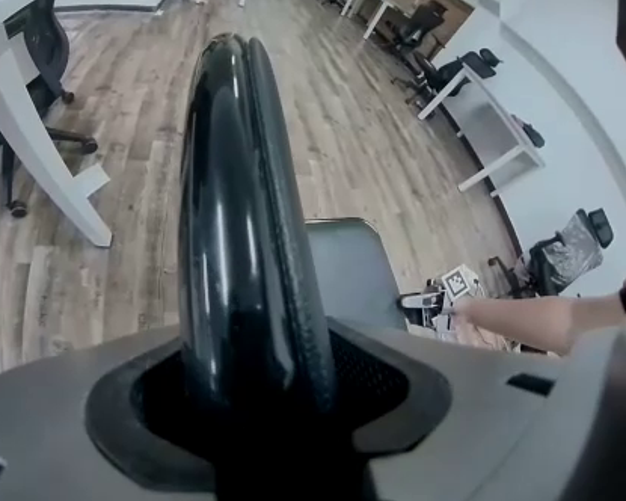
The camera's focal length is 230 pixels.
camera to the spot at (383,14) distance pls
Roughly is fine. 2.59 meters
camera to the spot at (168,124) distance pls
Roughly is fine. 0.84 meters
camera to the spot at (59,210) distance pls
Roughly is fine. 0.53 meters
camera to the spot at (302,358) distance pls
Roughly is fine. 0.08 meters
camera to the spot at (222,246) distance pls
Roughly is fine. 0.07 meters
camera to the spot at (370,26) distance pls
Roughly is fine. 2.60 meters
